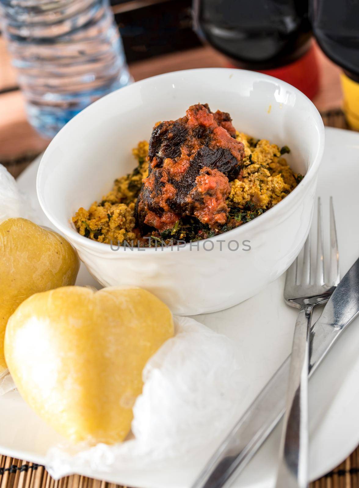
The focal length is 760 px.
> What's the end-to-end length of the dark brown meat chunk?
7 cm
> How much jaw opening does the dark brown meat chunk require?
5 cm
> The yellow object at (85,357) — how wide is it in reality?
7 cm
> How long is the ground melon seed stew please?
12 cm
